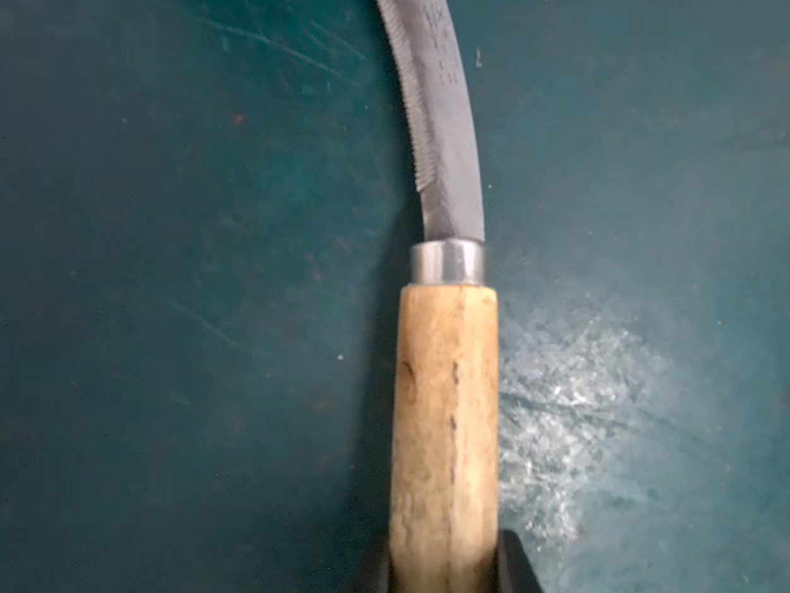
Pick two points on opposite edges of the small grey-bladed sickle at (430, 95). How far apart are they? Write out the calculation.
True span ~ 1.3 cm
Opposite edges: (404, 102), (466, 87)
Apparent span = sqrt((466 - 404)**2 + (102 - 87)**2) = 64 px
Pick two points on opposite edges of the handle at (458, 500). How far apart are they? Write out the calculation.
True span ~ 2.0 cm
Opposite edges: (391, 499), (496, 501)
Apparent span = sqrt((496 - 391)**2 + (501 - 499)**2) = 105 px
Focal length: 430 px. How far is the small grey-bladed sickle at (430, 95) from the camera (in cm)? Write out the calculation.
Depth = focal length * true span / apparent span = 430 * 1.3 / 64 = 8.7 cm
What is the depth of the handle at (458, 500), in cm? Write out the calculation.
Depth = focal length * true span / apparent span = 430 * 2.0 / 105 = 8.2 cm
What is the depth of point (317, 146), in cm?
9.2
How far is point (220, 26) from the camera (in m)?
0.088
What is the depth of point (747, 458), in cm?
11.3
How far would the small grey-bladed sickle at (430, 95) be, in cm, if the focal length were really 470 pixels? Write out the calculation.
Depth = focal length * true span / apparent span = 470 * 1.3 / 64 = 9.5 cm
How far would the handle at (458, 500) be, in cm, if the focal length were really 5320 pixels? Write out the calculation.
Depth = focal length * true span / apparent span = 5320 * 2.0 / 105 = 101.3 cm
